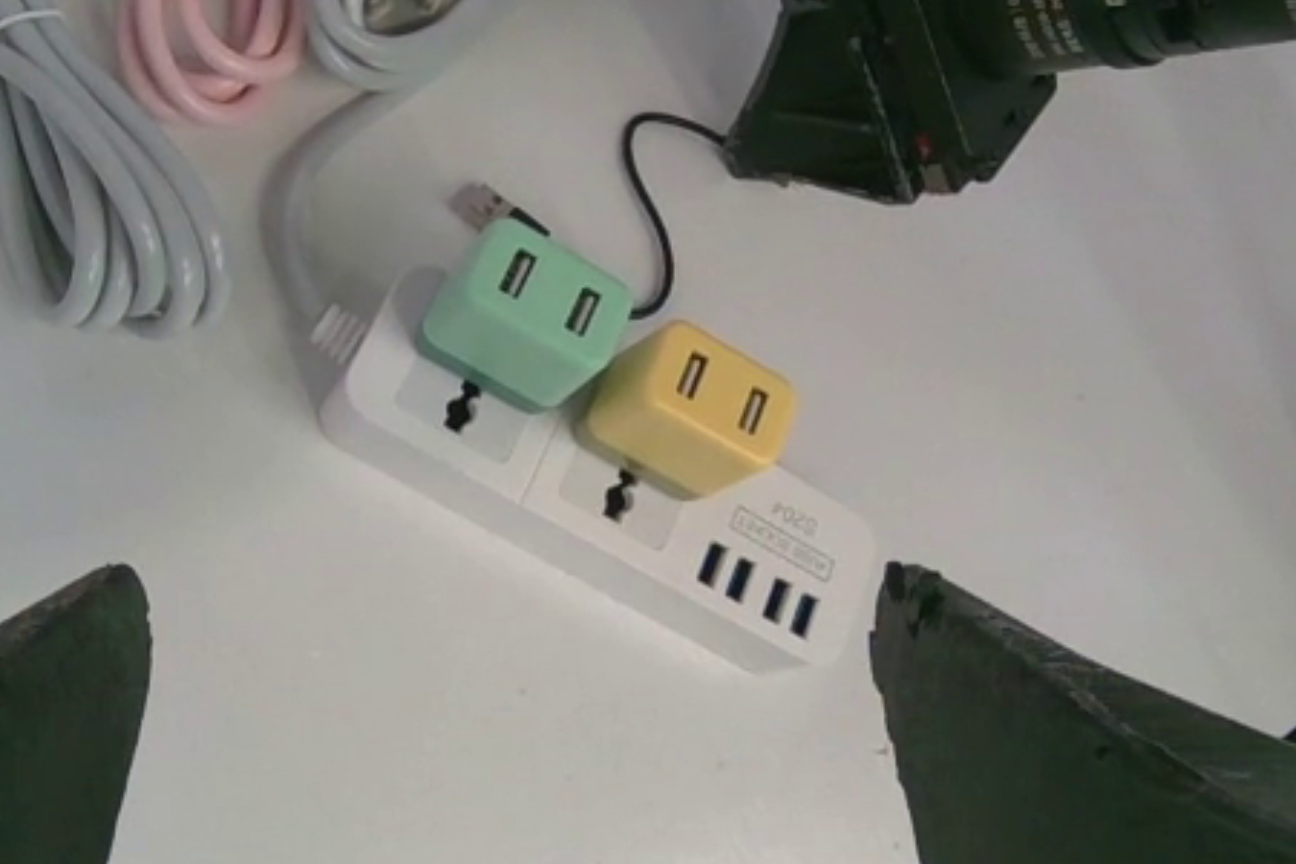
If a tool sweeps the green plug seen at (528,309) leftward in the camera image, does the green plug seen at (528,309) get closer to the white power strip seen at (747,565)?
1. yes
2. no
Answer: 2.
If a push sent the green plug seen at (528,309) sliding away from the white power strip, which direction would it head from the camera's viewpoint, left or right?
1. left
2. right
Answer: 1.
